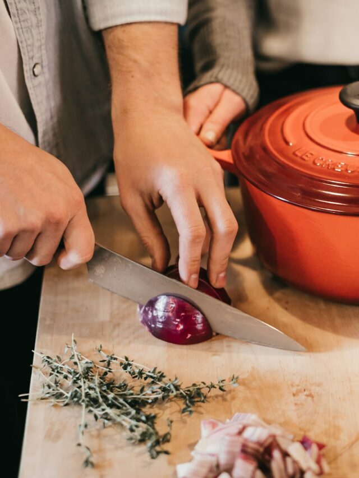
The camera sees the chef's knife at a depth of 65.6 cm.
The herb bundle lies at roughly 61.7 cm from the camera.
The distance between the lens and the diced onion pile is 56.0 cm.
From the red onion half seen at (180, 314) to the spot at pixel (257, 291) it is 9.7 cm.
